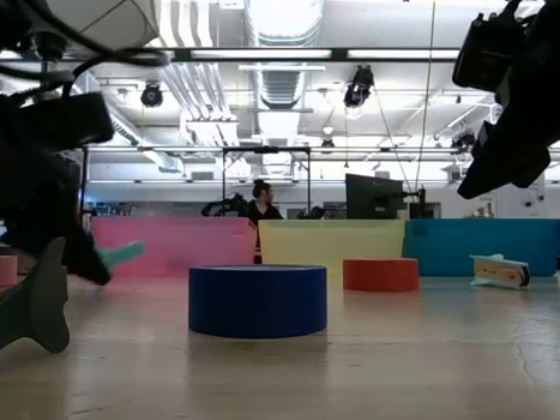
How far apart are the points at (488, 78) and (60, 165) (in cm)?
33.2
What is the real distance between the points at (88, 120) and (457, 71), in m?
0.308
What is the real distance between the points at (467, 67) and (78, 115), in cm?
31.2
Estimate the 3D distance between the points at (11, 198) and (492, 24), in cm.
33.9
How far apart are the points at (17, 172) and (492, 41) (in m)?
0.339
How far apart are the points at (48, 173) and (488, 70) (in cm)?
33.3
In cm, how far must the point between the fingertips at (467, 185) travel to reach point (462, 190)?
1.6
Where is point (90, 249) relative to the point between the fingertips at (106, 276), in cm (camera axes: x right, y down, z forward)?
-0.3, -2.4, -2.0
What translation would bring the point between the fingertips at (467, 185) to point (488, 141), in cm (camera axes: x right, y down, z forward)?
0.6, -3.0, -1.8
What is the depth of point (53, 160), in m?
0.207
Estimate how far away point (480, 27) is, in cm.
30.5
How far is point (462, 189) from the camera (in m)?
0.309
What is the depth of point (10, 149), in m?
0.200
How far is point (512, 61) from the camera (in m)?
0.306
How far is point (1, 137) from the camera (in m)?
0.253
